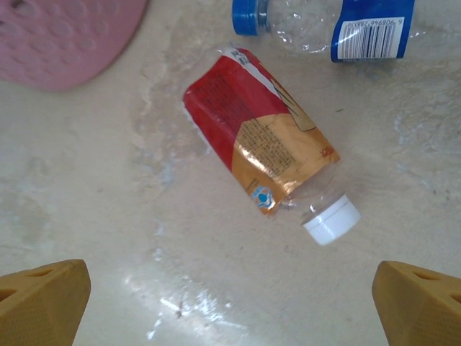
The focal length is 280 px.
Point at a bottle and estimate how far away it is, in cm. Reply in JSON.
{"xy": [268, 142], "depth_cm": 15.6}
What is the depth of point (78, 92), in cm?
27.5
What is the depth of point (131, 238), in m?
0.245
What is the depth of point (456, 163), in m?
0.176
